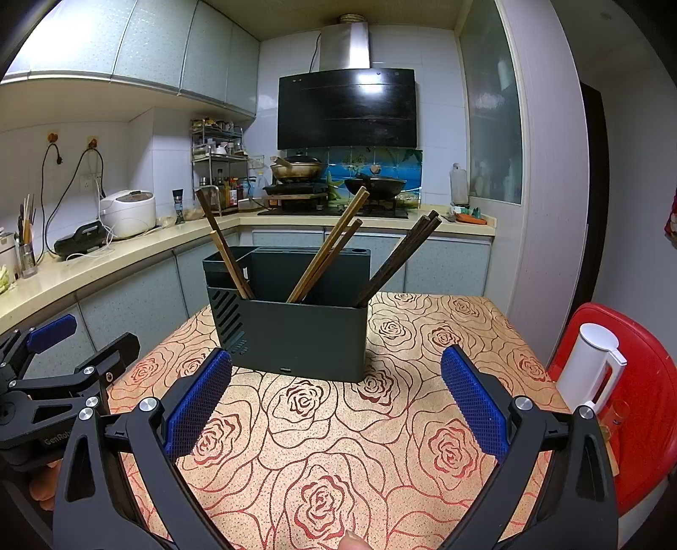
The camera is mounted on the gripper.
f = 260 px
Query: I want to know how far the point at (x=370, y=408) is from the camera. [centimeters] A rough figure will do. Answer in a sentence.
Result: The point at (x=370, y=408) lies at roughly 28 cm from the camera.
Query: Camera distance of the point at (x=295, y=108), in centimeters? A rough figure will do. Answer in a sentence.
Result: The depth of the point at (x=295, y=108) is 135 cm.
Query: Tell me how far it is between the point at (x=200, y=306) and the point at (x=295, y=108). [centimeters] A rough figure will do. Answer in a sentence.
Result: The estimated distance from the point at (x=295, y=108) to the point at (x=200, y=306) is 125 cm.
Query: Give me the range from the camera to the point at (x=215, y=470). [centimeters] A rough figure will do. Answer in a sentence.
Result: From the lens, the point at (x=215, y=470) is about 19 cm away.
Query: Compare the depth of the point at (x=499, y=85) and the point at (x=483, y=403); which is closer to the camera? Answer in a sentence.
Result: Of the point at (x=499, y=85) and the point at (x=483, y=403), nearest the camera position is the point at (x=483, y=403).
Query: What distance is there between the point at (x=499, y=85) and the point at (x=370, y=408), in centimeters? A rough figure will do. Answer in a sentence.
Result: The vector from the point at (x=499, y=85) to the point at (x=370, y=408) has a length of 124 cm.
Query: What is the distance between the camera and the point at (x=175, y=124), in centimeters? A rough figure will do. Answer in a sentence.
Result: The distance from the camera to the point at (x=175, y=124) is 104 cm.
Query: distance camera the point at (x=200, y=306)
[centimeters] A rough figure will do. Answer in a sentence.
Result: The point at (x=200, y=306) appears at a camera distance of 98 cm.
